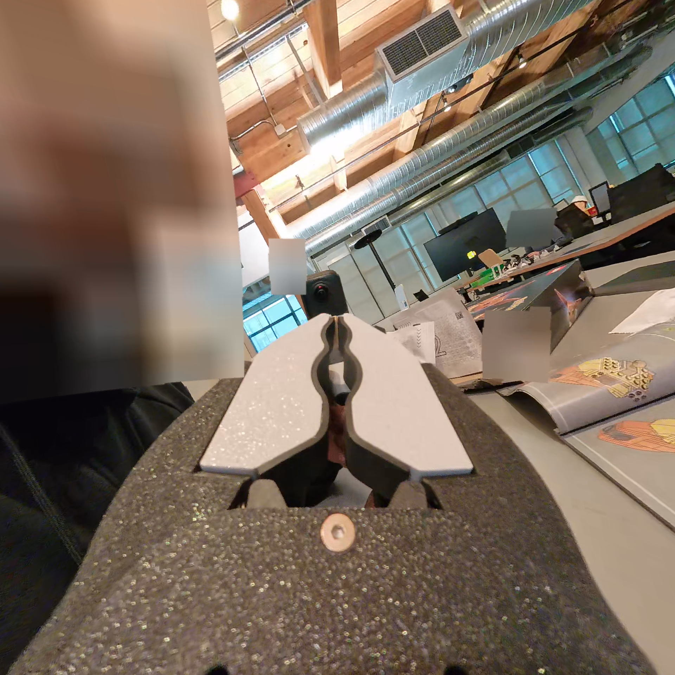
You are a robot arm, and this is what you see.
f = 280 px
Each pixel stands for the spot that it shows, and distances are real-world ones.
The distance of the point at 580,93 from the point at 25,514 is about 7.89 m.
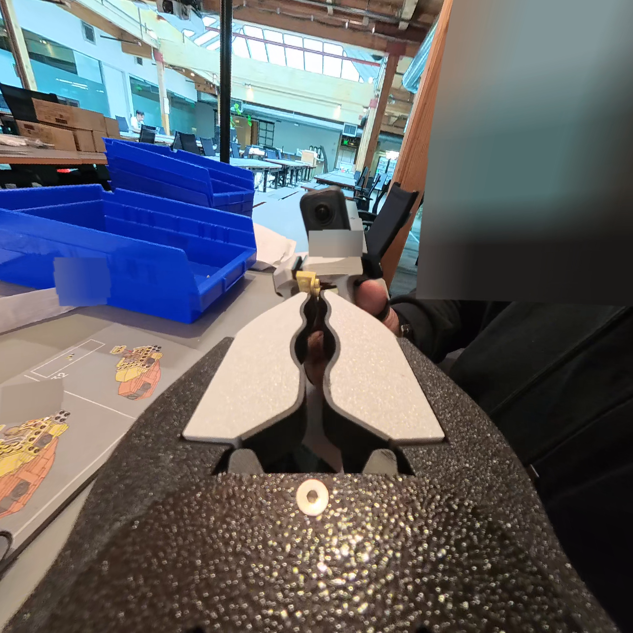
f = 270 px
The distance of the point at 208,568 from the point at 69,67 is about 8.03 m.
